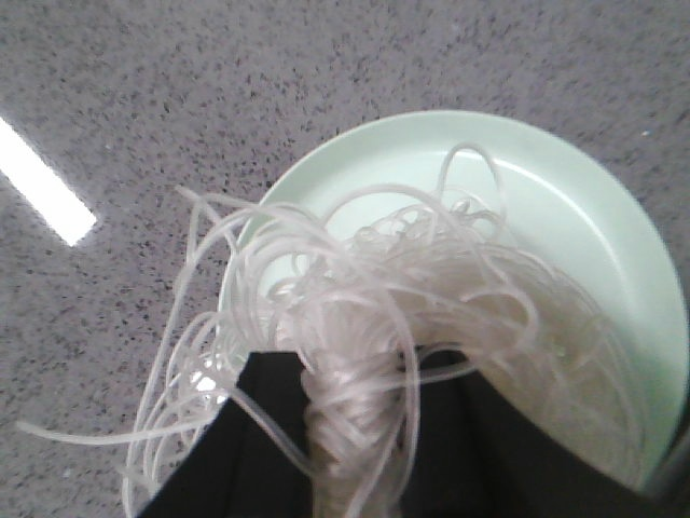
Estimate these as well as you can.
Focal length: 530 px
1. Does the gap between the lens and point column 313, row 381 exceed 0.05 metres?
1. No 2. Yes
2.
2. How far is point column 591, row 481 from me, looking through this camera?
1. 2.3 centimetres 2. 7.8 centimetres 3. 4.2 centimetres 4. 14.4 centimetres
2.
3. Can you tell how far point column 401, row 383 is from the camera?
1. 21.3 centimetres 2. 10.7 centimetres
2.
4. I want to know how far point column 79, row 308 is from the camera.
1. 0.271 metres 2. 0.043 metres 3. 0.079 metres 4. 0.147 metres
1.
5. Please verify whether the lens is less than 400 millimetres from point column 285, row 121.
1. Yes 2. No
1.
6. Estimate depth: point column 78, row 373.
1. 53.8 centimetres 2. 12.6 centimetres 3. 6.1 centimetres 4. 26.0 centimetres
4.
